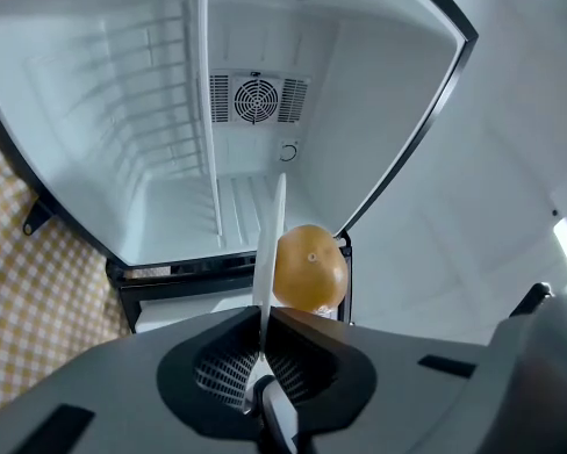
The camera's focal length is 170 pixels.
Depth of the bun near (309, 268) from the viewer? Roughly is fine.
Approximately 12 centimetres
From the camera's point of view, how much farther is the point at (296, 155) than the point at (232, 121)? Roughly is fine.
Approximately 12 centimetres
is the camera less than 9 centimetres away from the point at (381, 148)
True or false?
False
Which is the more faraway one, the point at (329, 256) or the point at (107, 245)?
The point at (107, 245)
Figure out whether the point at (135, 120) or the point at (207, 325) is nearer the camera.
The point at (207, 325)
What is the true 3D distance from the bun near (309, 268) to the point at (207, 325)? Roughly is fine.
Approximately 7 centimetres
